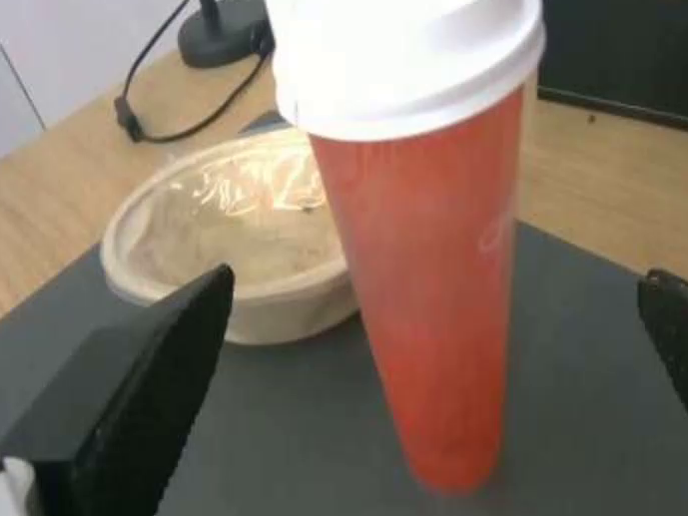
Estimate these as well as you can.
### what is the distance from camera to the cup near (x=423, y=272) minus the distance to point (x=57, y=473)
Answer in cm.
Roughly 9.5 cm.

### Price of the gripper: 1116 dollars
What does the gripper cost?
The gripper costs 1116 dollars.

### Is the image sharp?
No, it's somewhat blurry.

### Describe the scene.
A tall cup with a red body and a white lid stands on a dark mat, with a pale bowl covered in clear film behind it. The mat lies on a light wooden surface, where a black cable and a round black base can be seen. Dark gripper fingers show at the left and right edges.

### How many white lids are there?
One white lid.

